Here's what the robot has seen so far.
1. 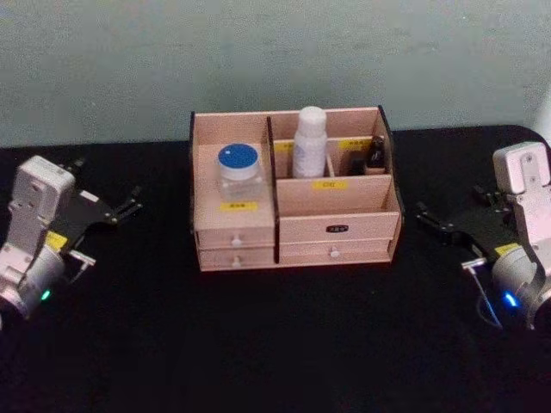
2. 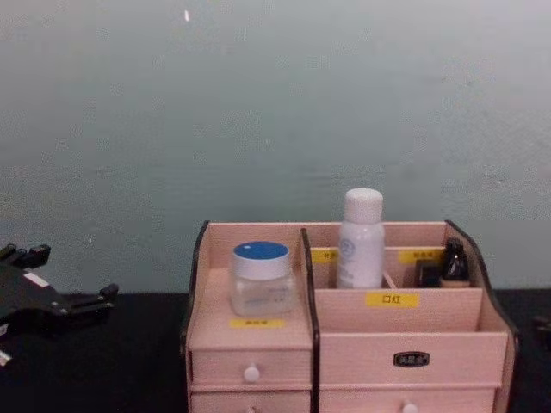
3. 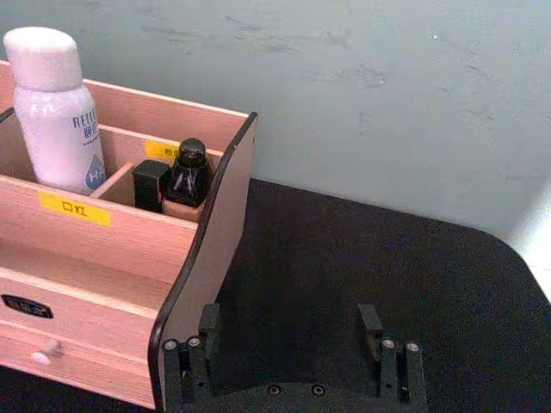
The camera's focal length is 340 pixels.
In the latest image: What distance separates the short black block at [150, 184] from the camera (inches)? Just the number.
8.6
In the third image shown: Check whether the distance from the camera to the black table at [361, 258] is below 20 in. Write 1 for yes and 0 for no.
1
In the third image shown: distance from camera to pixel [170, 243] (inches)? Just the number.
8.7
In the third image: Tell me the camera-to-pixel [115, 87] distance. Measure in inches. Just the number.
11.5
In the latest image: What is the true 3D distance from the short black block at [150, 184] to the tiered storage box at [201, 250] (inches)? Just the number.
2.3
